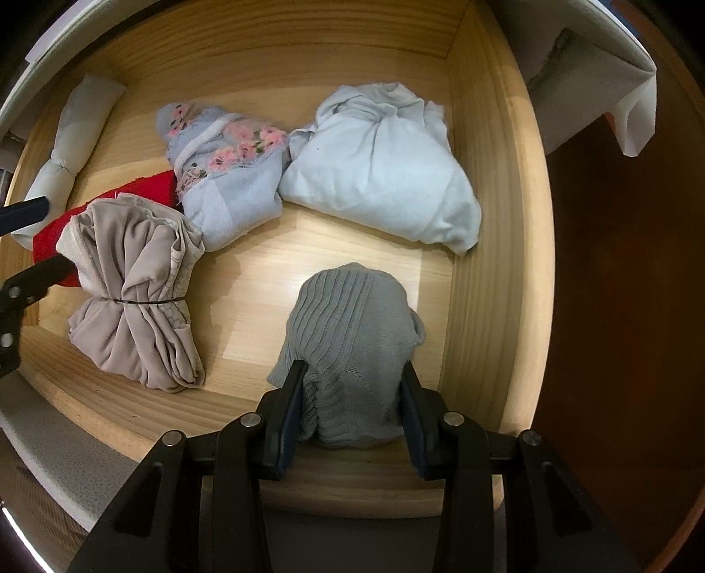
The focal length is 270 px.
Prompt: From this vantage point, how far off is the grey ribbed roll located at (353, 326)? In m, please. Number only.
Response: 0.110

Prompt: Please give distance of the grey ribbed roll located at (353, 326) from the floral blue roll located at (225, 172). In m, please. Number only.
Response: 0.135

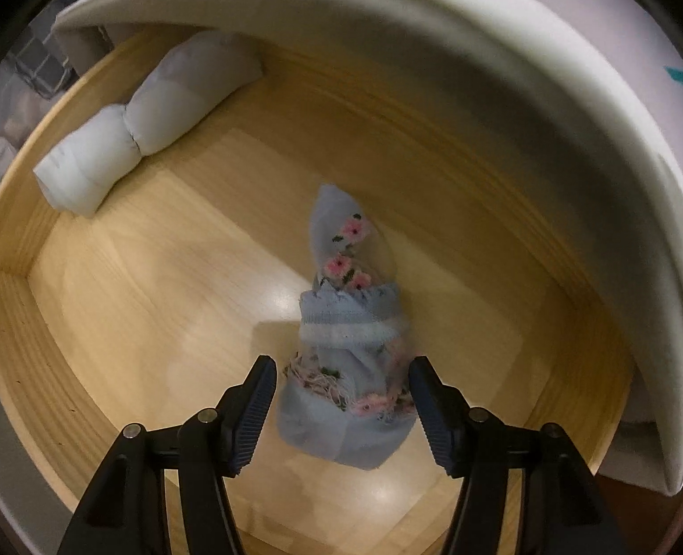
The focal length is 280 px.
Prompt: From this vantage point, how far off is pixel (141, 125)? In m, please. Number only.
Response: 0.120

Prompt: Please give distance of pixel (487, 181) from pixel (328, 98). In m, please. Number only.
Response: 0.141

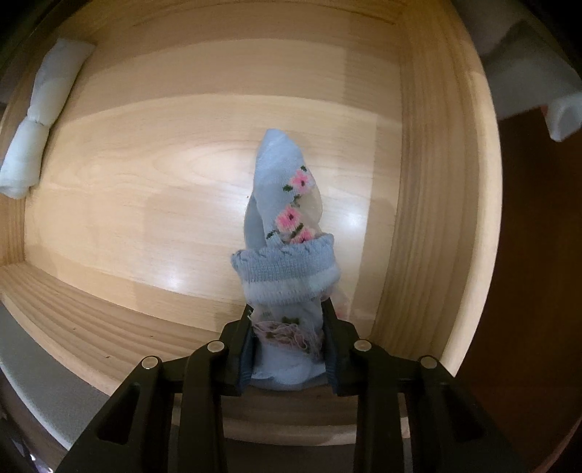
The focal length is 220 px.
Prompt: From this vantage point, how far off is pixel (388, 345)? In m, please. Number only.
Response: 0.118

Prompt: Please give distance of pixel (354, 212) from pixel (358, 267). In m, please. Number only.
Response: 0.033

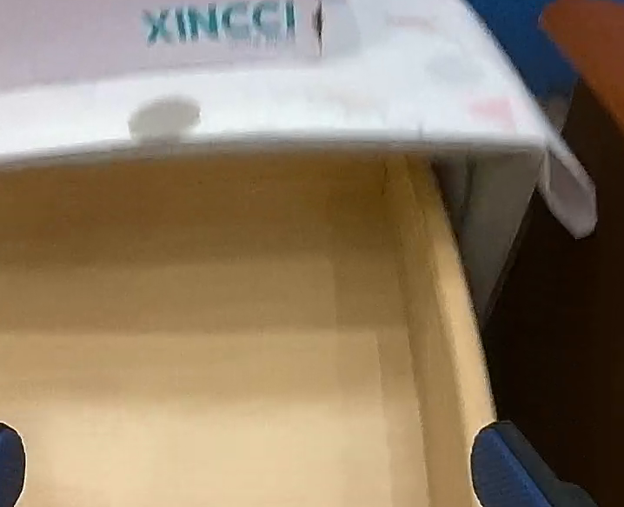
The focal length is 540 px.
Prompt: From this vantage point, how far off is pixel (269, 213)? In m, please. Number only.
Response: 0.384

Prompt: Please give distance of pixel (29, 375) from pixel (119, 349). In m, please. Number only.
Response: 0.063

